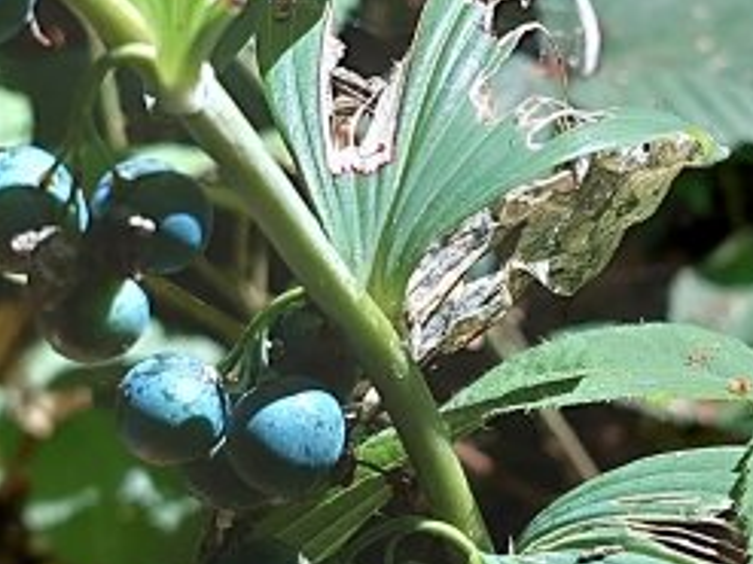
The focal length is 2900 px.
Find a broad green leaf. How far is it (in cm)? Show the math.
Position in the image: (425, 135)
Edge pixels: (291, 147), (699, 135)
Apparent size = √((699 - 291)² + (147 - 135)²) = 408 px
Actual size ≈ 3.2 cm
Depth = focal length × actual size / apparent size = 2900 × 3.2 / 408 = 22.7 cm
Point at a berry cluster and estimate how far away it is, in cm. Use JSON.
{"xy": [83, 239], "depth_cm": 21.2}
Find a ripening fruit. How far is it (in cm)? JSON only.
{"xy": [16, 205], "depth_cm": 20.9}
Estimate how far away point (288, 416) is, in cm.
21.2
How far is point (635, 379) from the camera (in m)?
0.22
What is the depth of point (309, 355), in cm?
22.5
